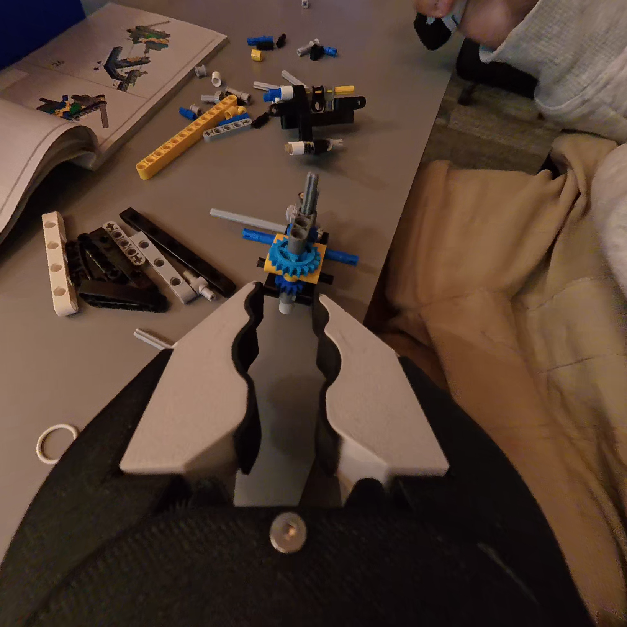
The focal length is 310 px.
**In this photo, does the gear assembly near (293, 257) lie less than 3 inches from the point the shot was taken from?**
No.

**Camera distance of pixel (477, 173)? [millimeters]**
Around 254 millimeters.

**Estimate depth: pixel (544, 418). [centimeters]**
Around 16.1 centimeters.

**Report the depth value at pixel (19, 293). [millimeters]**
Around 154 millimeters.

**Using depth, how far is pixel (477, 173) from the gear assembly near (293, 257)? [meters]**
Around 0.207 meters.

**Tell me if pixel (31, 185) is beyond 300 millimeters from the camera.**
No.

